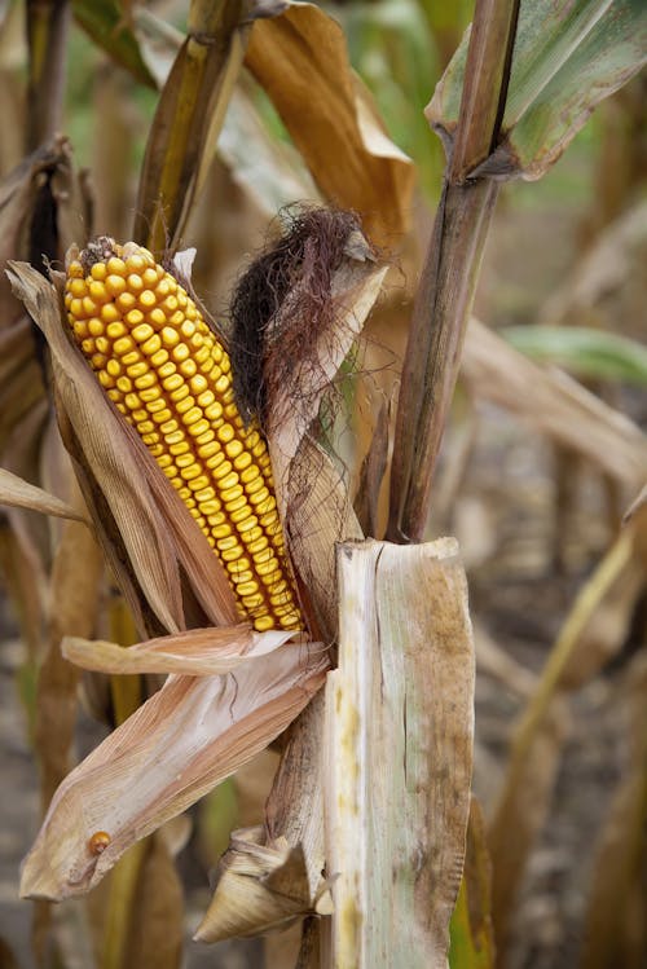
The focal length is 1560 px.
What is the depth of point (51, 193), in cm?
79.1
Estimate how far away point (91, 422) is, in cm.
63.9
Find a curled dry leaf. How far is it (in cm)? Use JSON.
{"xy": [399, 752], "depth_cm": 63.9}
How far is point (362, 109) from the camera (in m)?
0.83
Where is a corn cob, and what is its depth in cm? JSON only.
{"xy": [185, 413], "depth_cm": 63.4}
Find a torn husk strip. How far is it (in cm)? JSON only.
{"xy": [124, 483], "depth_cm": 65.5}
